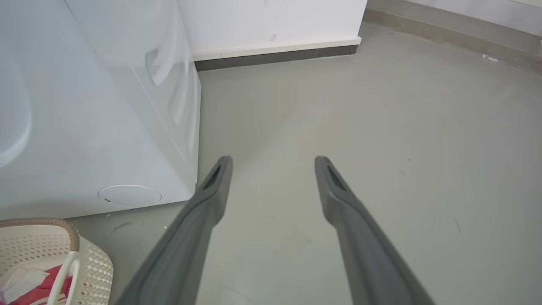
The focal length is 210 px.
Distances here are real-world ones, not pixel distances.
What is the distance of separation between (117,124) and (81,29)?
4.78 inches

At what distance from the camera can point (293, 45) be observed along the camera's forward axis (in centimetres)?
83.4

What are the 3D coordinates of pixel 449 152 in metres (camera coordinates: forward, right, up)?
(0.595, 0.527, -0.007)

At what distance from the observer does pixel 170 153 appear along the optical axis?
1.255ft

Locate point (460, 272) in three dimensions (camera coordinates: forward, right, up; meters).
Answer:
(0.411, 0.399, -0.254)

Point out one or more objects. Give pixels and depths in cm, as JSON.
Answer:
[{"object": "basket", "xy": [93, 262], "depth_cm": 35.1}, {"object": "wall skirting", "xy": [275, 55], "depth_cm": 86.3}]

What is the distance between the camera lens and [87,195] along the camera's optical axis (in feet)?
1.305

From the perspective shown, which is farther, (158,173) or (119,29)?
(158,173)

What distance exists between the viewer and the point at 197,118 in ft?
2.201

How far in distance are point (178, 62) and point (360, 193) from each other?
0.569 m

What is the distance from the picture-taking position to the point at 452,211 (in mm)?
489

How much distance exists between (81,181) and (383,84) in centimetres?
93.2

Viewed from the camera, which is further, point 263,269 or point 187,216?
point 263,269

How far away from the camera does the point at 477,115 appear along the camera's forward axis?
0.683 m

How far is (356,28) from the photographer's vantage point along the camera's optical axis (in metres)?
0.828

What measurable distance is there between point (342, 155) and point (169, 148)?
44.8 cm

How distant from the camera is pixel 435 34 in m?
0.985

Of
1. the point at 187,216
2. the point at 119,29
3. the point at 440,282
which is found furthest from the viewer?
the point at 440,282
